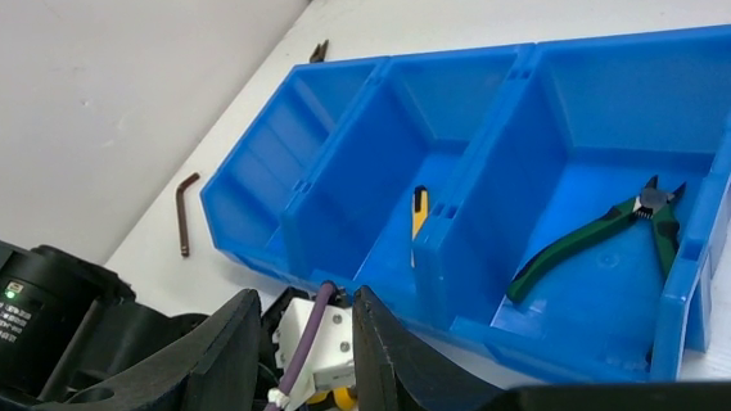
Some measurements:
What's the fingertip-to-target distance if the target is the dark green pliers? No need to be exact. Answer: about 34 centimeters
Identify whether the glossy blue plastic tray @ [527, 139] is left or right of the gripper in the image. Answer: right
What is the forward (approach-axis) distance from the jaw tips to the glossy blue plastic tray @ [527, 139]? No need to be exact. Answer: about 23 centimeters
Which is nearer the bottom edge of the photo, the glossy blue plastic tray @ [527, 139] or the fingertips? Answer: the fingertips
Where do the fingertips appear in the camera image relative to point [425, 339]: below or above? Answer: above
